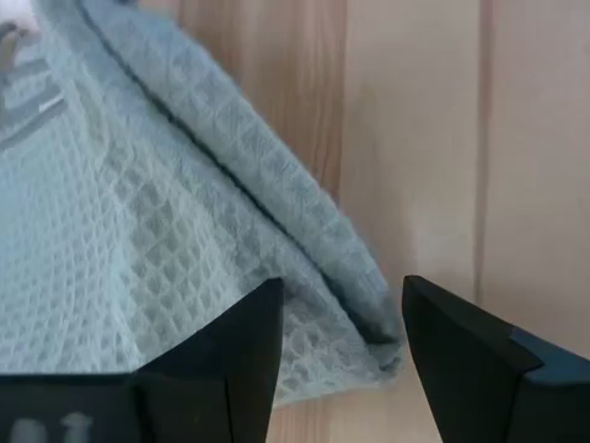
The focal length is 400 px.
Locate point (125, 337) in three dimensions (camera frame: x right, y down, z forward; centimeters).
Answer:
(-6.0, 4.1, 14.1)

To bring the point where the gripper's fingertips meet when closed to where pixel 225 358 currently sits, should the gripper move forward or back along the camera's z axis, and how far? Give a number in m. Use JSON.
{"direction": "back", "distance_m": 0.047}

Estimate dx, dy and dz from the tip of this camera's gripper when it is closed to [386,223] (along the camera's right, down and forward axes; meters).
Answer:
(0.017, -0.020, 0.019)

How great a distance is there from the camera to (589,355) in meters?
0.10

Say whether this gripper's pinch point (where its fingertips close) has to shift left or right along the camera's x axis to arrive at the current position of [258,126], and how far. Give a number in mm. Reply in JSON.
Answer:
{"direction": "left", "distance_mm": 22}

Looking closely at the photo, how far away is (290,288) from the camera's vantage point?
10.6cm

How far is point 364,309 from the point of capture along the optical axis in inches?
4.20

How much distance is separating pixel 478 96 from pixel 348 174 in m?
0.05

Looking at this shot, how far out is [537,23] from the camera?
114 millimetres

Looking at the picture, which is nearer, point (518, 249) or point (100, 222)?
point (518, 249)

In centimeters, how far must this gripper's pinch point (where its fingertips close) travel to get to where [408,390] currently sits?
4.1

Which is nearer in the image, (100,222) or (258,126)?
(258,126)

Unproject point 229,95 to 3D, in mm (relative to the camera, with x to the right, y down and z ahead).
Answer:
(-17, -33, 104)

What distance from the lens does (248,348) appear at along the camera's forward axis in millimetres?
68

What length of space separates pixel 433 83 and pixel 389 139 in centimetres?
2.2

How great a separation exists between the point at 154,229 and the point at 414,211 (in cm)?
8.6

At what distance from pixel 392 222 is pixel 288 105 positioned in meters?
0.06

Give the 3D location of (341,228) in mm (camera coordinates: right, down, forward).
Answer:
(12, 2, 104)

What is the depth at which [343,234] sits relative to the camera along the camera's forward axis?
104 mm

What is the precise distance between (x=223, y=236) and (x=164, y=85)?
0.142 ft

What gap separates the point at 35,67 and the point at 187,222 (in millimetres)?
143

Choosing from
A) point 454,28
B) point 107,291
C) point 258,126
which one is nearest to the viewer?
point 258,126

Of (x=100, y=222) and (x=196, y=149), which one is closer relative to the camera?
(x=196, y=149)

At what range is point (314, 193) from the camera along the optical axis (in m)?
0.10

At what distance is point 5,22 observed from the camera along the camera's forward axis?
22.6 cm

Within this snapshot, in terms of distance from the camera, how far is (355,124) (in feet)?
0.44

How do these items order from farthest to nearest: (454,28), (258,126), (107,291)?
(107,291) > (454,28) > (258,126)
